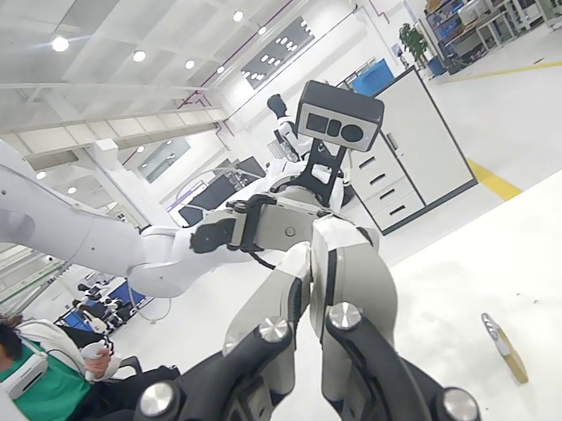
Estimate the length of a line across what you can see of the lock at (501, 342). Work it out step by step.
Real size ≈ 6.9 cm
Edge pixels: (483, 313), (527, 382)
Apparent size = sqrt((527 - 483)^2 + (382 - 313)^2) = 82 px
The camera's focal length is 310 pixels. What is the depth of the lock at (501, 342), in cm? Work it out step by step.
Depth = focal length * real size / apparent size = 310 * 6.9 / 82 = 26.1 cm
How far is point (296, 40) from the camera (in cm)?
615.6
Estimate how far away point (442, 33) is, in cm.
534.2
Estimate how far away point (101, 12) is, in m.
3.548
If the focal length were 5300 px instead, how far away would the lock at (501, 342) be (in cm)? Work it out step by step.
Depth = focal length * real size / apparent size = 5300 * 6.9 / 82 = 446.0 cm
